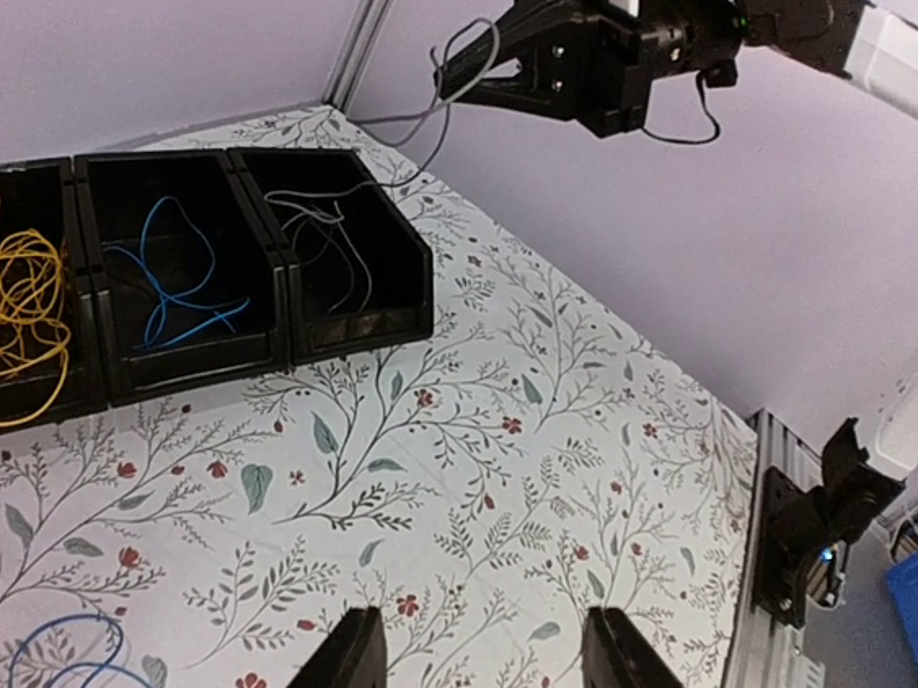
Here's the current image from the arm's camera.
1. How far is the black tray at (119,185) in front of your fingers, counting only the direction they point? Roughly is fine.
11 inches
2. How much should the hand move up or down, in its own frame, to line up with the black tray at (119,185)? Roughly is fine.
Up 2 inches
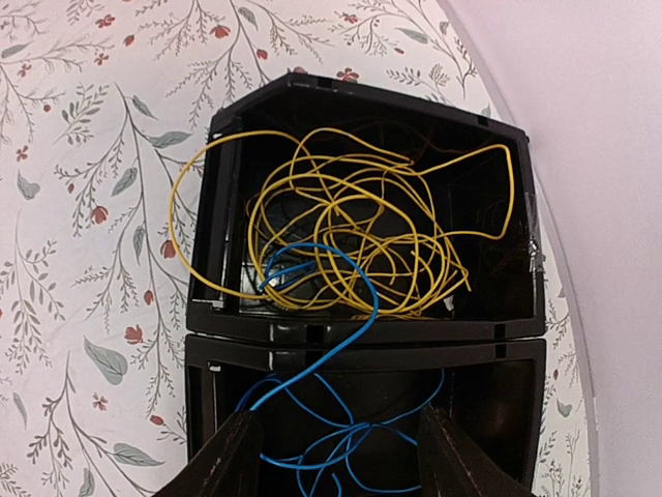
3. How far is the black tray at (504,308) in front of your fingers, counting only the direction they point? Roughly is fine.
3 inches
